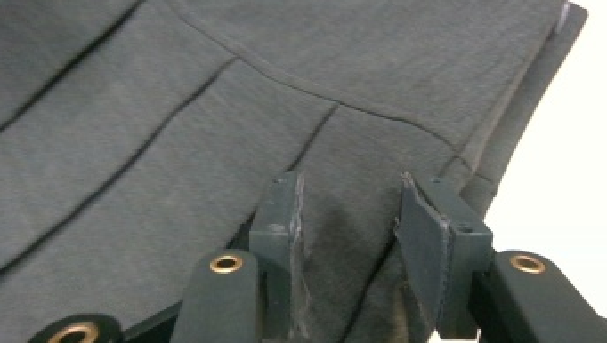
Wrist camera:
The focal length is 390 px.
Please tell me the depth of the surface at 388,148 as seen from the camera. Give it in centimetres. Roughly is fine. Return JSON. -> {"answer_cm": 13}
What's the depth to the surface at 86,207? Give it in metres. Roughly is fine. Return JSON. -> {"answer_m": 0.14}
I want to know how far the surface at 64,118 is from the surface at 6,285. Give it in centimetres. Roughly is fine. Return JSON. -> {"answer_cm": 7}
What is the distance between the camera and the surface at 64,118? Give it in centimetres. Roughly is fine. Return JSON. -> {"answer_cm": 17}
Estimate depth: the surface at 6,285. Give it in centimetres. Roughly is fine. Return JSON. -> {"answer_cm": 13}
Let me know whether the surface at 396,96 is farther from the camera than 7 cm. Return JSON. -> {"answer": true}
